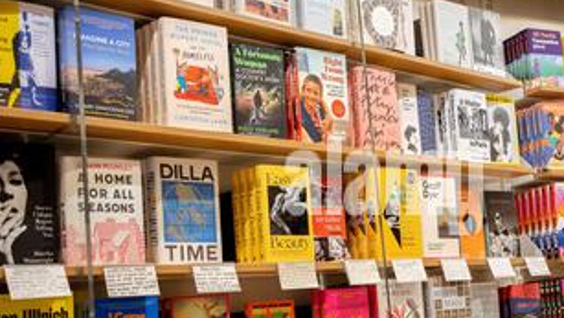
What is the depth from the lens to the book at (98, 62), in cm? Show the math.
Opposite edges: (97, 10), (97, 116)
Physical size across the view ≈ 32.2 cm
Size in the image = 116 - 10 = 106 px
Focal length ≈ 860 px
Depth = focal length × physical size / size in the image = 860 × 32.2 / 106 = 261.2 cm
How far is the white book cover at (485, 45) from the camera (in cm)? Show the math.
Opposite edges: (484, 9), (489, 73)
Physical size across the view ≈ 30.0 cm
Size in the image = √((489 - 484)² + (73 - 9)²) = 64 px
Depth = focal length × physical size / size in the image = 860 × 30.0 / 64 = 403.1 cm
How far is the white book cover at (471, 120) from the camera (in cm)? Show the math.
Opposite edges: (466, 89), (471, 161)
Physical size across the view ≈ 31.4 cm
Size in the image = √((471 - 466)² + (161 - 89)²) = 72 px
Depth = focal length × physical size / size in the image = 860 × 31.4 / 72 = 375.1 cm
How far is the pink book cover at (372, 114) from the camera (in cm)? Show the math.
Opposite edges: (370, 65), (376, 151)
Physical size across the view ≈ 34.0 cm
Size in the image = √((376 - 370)² + (151 - 65)²) = 86 px
Depth = focal length × physical size / size in the image = 860 × 34.0 / 86 = 340.0 cm
